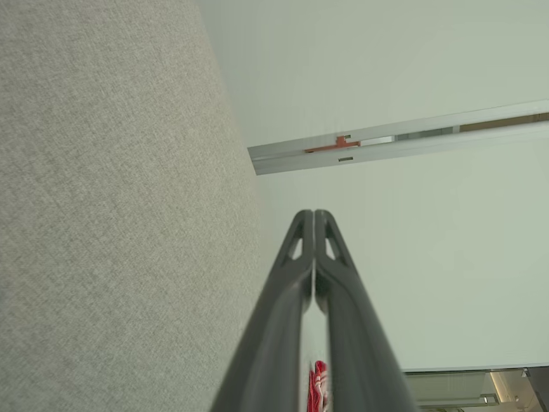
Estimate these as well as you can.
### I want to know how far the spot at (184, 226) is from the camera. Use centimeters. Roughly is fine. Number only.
26

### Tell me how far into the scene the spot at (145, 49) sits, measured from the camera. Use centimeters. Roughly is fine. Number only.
24

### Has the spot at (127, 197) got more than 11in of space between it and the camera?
no

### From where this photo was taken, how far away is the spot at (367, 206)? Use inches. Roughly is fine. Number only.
31

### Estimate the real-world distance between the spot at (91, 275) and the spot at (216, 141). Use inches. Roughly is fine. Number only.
8

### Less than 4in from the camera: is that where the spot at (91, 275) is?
no

